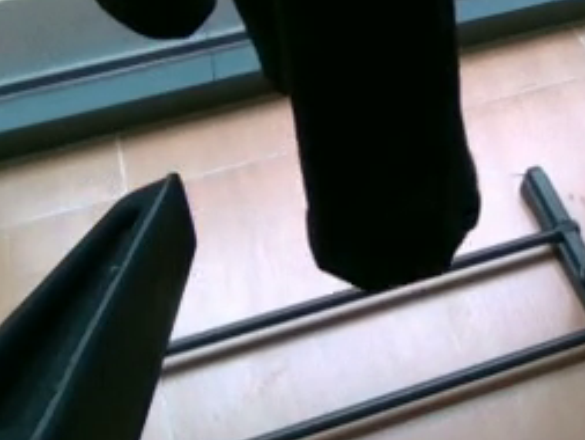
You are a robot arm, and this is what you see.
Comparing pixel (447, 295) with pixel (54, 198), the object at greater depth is pixel (54, 198).
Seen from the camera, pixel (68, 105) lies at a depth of 1.3 m.
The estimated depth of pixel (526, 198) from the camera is 1.2 m.
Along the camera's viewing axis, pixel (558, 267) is 1.1 m out.
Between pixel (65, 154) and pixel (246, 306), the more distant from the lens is pixel (65, 154).
